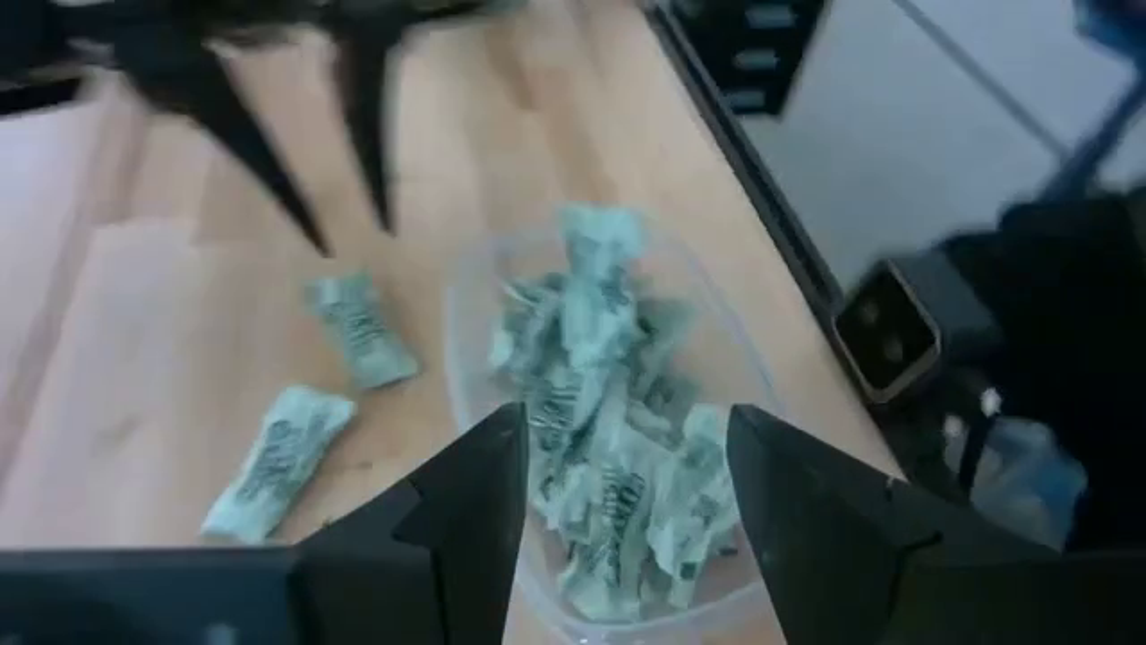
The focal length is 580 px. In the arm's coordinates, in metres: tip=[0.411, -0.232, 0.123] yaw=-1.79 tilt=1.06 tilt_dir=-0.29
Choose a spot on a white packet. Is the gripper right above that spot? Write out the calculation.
White packet: at (308, 414)
Where the gripper would land: (583, 566)
Error right in the picture ≈ -0.099 m
Error up in the picture ≈ 0.058 m
Picture right, in the arm's axes = (cos(yaw), sin(yaw)) = (cos(-1.79), sin(-1.79)) = (-0.217, -0.976)
Picture up, in the arm's axes = (-sin(yaw), cos(yaw)) = (0.976, -0.217)
Move = error right · picture right + error up · picture up = -0.099 · (-0.217, -0.976) + 0.058 · (0.976, -0.217) = (0.078, 0.084) m
New position = tip + move = (0.411, -0.232) + (0.078, 0.084) = (0.489, -0.148) m
Length of the move = √(0.078² + 0.084²) = 0.115 m
Lined up (within 0.02 m)? 0.115 ≥ 0.02, so no
